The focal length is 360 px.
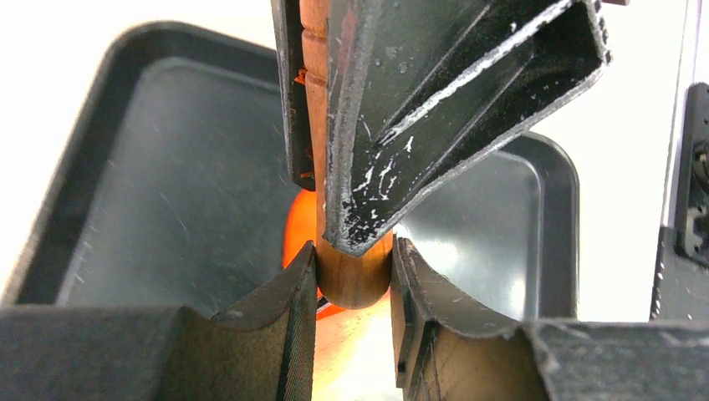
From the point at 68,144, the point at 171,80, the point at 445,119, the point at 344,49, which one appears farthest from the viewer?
the point at 171,80

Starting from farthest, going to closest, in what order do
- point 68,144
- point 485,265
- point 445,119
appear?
point 485,265
point 68,144
point 445,119

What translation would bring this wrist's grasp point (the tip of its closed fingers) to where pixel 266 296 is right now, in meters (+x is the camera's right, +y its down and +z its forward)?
(-0.023, 0.004, -0.063)

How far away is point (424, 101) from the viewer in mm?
82

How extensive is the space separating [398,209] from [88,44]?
255 mm

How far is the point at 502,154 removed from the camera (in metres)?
0.303

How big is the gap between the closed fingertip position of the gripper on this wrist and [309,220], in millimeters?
100

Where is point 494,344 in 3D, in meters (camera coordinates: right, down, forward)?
(0.016, 0.017, 0.043)

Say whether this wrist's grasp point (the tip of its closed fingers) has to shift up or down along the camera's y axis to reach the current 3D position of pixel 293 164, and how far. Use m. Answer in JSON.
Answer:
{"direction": "up", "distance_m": 0.032}

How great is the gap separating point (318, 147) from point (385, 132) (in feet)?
0.079

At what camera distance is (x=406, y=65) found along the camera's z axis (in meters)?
0.079

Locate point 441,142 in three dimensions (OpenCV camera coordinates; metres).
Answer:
(0.021, -0.015, 0.095)

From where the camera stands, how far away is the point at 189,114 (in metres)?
0.242

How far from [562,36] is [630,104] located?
0.366 m

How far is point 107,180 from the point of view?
220 mm

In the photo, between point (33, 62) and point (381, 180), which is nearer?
point (381, 180)

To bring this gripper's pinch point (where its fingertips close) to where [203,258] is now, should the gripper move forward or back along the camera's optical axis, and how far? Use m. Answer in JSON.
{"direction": "forward", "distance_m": 0.075}

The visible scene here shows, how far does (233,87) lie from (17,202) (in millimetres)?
143

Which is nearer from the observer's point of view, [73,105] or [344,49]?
[344,49]

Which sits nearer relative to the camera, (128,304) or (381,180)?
(381,180)

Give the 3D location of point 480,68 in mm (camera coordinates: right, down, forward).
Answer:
(26, -28, 77)

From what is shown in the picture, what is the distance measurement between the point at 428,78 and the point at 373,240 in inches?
1.87

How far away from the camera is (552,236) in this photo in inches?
11.15

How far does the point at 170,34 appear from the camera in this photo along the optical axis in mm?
231

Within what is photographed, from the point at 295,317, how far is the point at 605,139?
1.228ft

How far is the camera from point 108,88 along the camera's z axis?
21.0 cm

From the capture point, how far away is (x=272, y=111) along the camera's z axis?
258mm
